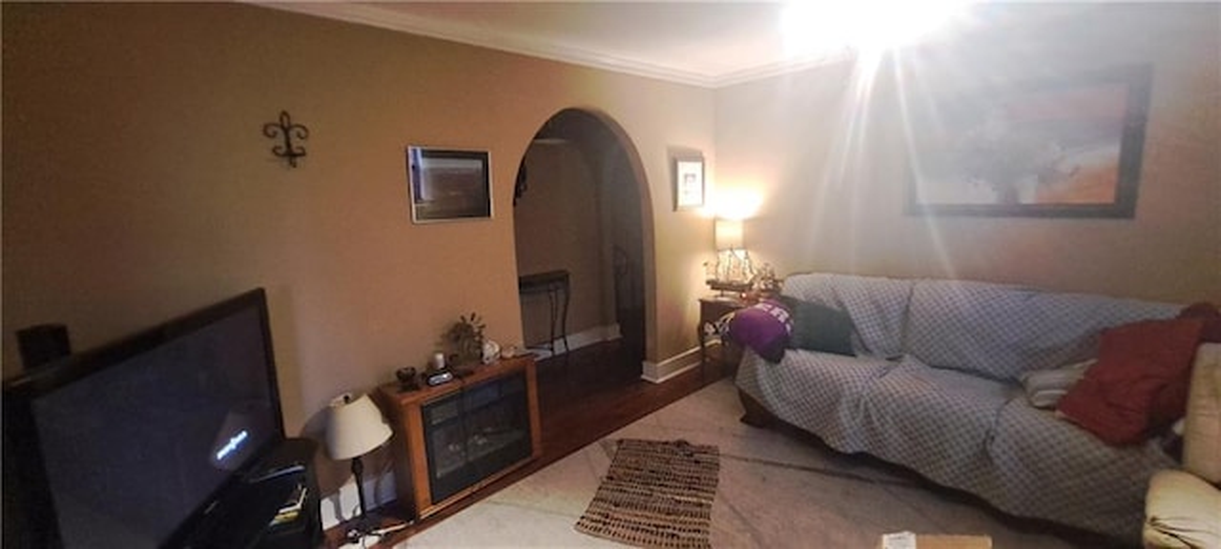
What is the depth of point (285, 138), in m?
2.037
